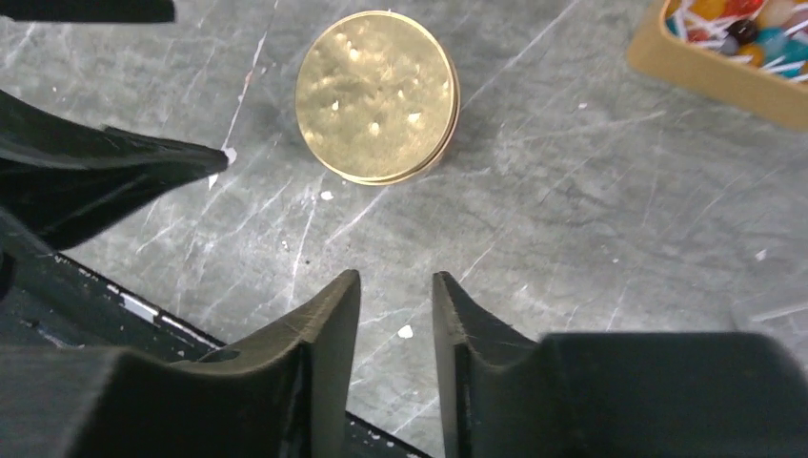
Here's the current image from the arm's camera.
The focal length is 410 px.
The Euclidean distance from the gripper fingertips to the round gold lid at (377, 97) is 3.9 in.
